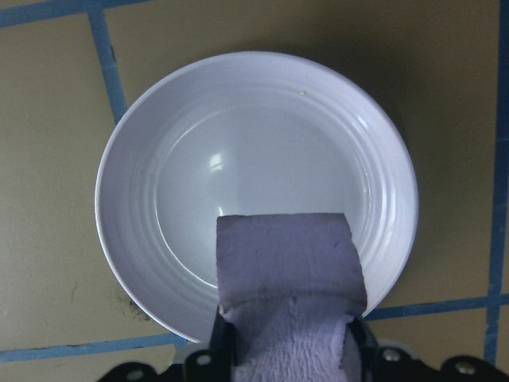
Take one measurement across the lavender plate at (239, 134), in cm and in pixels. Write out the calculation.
True size ≈ 19.5 cm
Opposite edges: (95, 217), (411, 164)
Size in the image = sqrt((411 - 95)^2 + (217 - 164)^2) = 320 px
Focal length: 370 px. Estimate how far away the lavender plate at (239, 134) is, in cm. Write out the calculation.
Distance = focal length * true size / size in the image = 370 * 19.5 / 320 = 22.5 cm
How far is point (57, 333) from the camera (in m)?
0.288
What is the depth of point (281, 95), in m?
0.224
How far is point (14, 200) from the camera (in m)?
0.255
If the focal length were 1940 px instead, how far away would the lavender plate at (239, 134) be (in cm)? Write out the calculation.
Distance = focal length * true size / size in the image = 1940 * 19.5 / 320 = 118.2 cm
